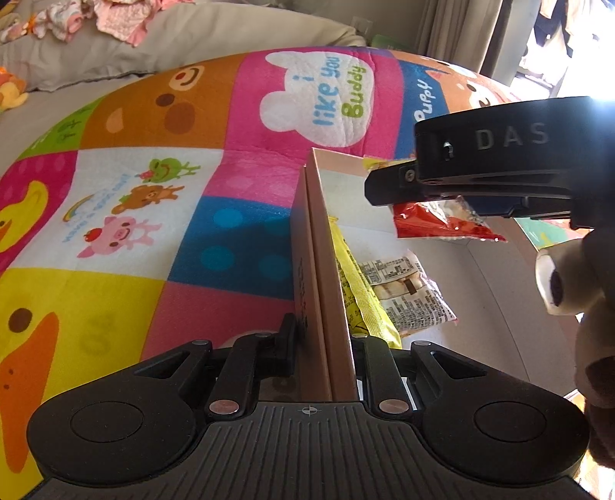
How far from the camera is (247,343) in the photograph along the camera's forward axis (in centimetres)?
9.0

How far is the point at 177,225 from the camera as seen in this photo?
208 millimetres

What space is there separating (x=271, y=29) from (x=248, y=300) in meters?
0.880

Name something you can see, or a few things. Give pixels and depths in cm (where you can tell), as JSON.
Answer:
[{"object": "brown plush sleeve", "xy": [603, 432]}, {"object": "bag", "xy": [442, 223]}, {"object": "colourful cartoon play mat", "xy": [154, 192], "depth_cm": 24.3}, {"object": "yellow snack bar", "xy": [359, 292], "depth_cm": 16.0}, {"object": "pink box", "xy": [319, 269], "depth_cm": 12.3}, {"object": "clear snack packet", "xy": [408, 296]}]

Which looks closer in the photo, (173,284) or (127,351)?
(127,351)

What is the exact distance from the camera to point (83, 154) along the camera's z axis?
257 mm

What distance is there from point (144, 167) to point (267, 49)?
2.231ft

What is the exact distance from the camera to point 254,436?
5.0cm

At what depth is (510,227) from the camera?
0.218m

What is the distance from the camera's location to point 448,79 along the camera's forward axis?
1.050 feet

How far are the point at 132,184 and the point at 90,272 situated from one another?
0.141m

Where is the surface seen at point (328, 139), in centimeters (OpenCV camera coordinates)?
(1.9, -13.1, 31.1)

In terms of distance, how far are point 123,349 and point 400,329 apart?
0.540ft

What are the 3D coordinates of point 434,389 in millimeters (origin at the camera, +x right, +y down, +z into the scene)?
(34, 37, 68)

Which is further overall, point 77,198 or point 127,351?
point 77,198

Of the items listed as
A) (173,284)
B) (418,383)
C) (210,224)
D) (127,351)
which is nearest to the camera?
(418,383)

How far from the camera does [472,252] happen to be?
0.263 meters

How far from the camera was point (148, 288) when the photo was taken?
162 millimetres
